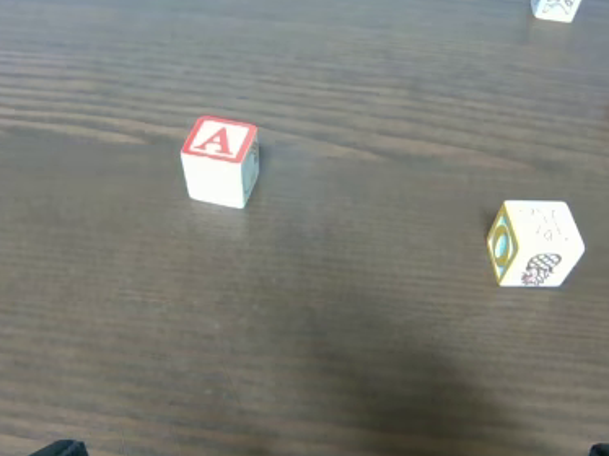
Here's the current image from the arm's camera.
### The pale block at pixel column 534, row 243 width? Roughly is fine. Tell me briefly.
The width across the pale block at pixel column 534, row 243 works out to 4 cm.

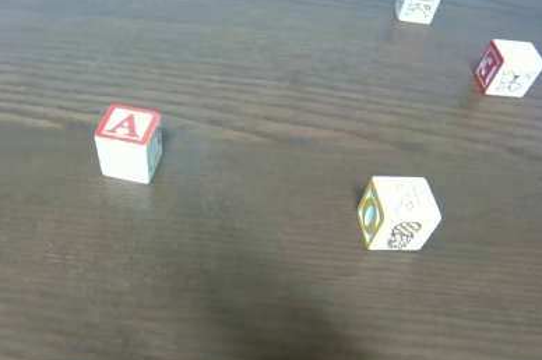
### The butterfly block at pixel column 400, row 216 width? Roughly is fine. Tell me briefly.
The width across the butterfly block at pixel column 400, row 216 works out to 4 cm.

